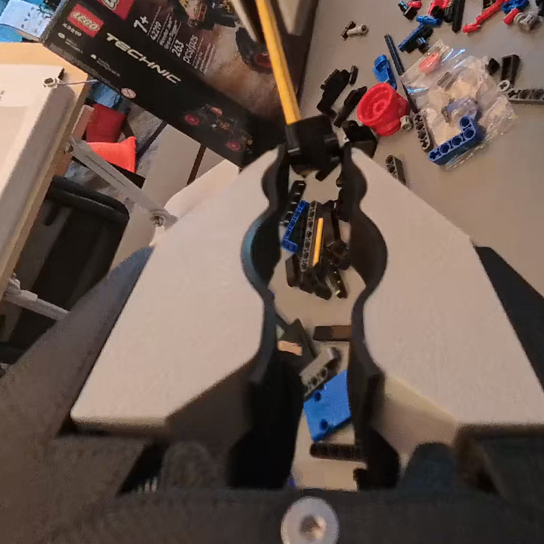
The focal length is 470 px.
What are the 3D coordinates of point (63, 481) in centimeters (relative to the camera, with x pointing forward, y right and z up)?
(6.4, -2.5, -2.4)

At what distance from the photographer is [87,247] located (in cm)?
147.0

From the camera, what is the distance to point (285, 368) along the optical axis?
0.989 feet

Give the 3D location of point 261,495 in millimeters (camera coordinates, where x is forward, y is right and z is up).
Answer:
(57, -1, -24)

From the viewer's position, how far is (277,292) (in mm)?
351

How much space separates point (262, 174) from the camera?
116 mm

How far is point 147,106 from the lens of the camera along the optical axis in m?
0.387

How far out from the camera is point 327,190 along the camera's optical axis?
34.4 cm

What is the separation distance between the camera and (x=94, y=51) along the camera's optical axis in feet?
1.114

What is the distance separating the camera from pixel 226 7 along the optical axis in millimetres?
372

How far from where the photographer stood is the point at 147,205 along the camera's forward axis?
0.513 metres
